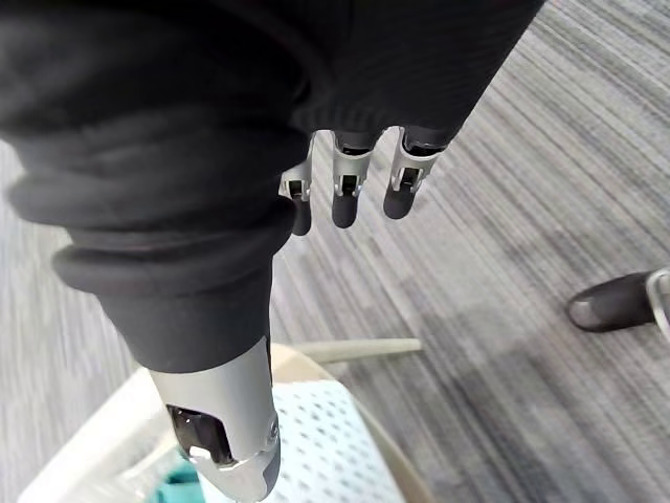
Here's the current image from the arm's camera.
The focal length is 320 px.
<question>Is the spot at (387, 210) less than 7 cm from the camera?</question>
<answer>no</answer>
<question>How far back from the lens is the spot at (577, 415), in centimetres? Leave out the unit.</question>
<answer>46.6</answer>
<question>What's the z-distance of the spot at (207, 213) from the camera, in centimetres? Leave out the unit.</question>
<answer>5.1</answer>
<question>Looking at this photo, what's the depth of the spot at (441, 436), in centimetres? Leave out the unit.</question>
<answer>56.7</answer>
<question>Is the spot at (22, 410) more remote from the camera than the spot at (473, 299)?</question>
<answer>yes</answer>
